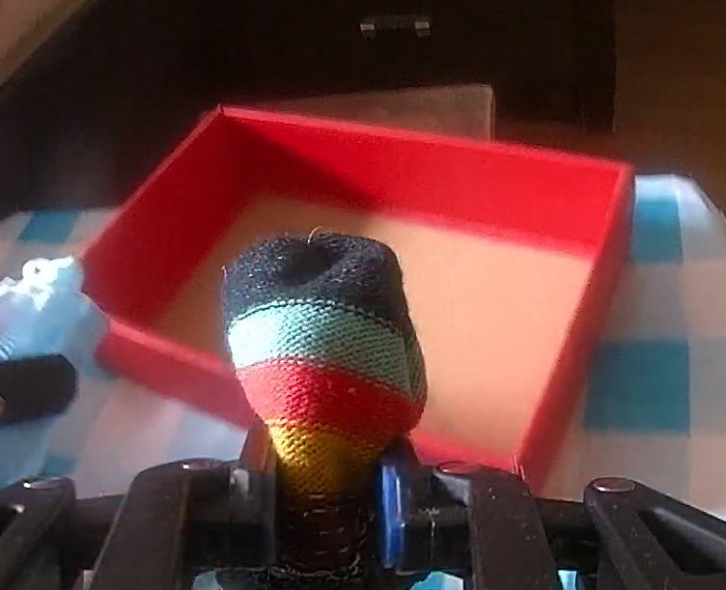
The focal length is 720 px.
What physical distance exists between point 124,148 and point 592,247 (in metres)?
0.605

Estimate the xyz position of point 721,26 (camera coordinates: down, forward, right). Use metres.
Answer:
(-0.423, 1.003, 0.585)

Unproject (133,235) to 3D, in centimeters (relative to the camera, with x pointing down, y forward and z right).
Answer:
(-3.7, 44.0, -14.5)

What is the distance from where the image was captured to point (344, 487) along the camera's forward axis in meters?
0.118

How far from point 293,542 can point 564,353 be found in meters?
0.210

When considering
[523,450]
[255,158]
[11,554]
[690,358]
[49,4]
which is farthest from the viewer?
[49,4]

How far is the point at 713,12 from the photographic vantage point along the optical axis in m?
1.033

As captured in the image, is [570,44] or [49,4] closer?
[49,4]

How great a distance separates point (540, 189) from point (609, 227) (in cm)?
7.2

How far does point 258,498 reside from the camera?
0.318ft

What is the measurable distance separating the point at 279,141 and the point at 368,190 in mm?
70

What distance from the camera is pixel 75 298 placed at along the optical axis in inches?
8.44

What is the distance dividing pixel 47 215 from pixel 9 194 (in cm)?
12.4

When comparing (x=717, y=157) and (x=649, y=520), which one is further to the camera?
(x=717, y=157)

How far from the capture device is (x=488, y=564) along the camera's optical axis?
0.239ft

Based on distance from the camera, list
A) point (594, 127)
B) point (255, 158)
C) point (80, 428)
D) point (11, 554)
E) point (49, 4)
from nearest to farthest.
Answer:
point (11, 554)
point (80, 428)
point (255, 158)
point (49, 4)
point (594, 127)

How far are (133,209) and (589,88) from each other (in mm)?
620

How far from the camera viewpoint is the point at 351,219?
1.583ft

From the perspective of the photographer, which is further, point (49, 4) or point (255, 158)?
point (49, 4)

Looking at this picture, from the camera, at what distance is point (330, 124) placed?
44.8 centimetres

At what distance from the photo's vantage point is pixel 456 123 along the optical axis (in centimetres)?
56.1

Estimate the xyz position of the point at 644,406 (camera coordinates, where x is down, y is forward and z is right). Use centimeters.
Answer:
(5.7, 34.6, 14.4)

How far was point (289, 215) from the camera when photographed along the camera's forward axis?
1.637 feet
